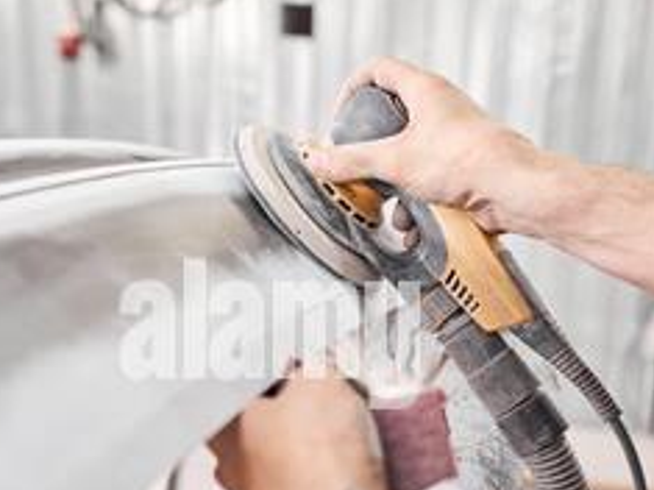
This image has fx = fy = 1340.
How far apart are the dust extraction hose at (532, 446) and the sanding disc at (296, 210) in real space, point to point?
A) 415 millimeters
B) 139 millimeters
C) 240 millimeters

C

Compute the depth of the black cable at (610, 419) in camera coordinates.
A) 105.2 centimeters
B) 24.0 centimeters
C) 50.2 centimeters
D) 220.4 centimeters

A

